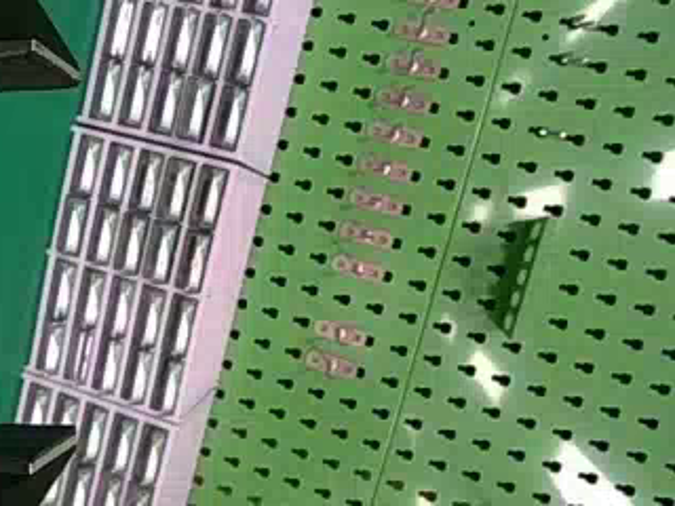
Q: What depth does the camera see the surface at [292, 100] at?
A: It's about 67.9 cm away.
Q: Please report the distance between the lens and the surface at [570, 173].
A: Estimated at 66.5 cm.
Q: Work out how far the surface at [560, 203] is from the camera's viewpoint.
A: Roughly 65.4 cm from the viewpoint.
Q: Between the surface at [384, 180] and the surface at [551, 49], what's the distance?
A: Around 28.4 cm, point to point.
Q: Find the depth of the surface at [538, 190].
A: About 65.6 cm.
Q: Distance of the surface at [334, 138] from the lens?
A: About 67.7 cm.
